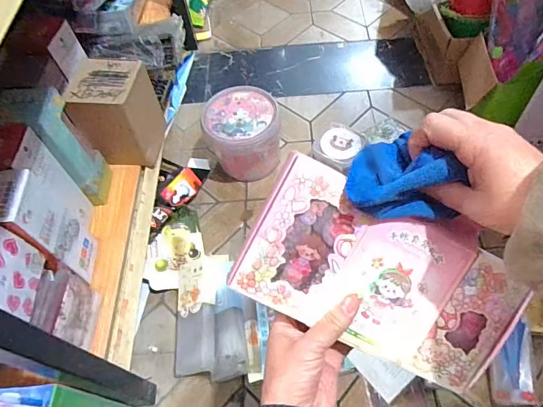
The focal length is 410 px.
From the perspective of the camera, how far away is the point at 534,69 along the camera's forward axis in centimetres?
67.0

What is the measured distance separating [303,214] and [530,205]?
162 millimetres

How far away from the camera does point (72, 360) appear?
0.448 meters

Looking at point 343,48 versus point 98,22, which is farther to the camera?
point 343,48

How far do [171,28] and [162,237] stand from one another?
0.455 meters

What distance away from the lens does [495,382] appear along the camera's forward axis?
1.980ft

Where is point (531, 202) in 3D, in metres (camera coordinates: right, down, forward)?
(0.161, -0.001, 0.243)

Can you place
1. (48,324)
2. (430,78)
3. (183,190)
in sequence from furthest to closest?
1. (430,78)
2. (183,190)
3. (48,324)

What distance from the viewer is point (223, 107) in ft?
2.608

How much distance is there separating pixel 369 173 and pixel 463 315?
15.6 cm

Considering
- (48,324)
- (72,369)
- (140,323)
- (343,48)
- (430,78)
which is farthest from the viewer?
(343,48)

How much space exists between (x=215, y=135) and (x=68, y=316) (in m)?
0.386

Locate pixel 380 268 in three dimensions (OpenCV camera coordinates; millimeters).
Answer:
(94, 56, 345)

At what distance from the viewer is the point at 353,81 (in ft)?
3.261

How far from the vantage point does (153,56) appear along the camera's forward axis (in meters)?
0.840

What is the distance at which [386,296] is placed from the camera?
350 mm

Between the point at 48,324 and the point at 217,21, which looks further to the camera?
the point at 217,21

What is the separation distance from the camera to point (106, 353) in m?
0.587

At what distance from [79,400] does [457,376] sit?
0.436 m

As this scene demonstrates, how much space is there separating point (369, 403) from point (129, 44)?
0.808 m

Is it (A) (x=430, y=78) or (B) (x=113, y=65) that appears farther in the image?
(A) (x=430, y=78)

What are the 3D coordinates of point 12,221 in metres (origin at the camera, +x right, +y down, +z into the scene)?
(-0.293, 0.020, 0.481)

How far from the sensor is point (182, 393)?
65.5cm
